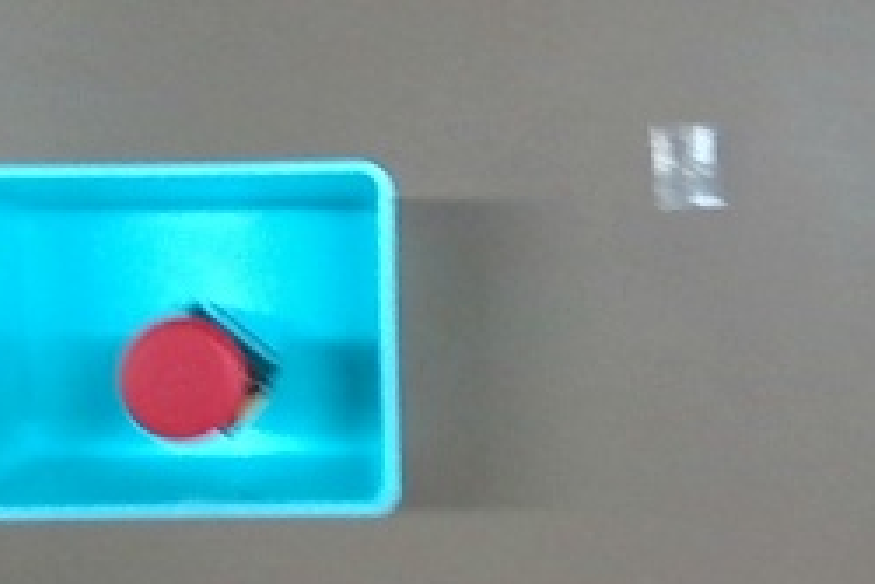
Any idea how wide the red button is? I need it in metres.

Roughly 0.040 m.

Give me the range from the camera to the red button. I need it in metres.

Approximately 0.409 m.

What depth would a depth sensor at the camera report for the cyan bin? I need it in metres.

Depth: 0.440 m.

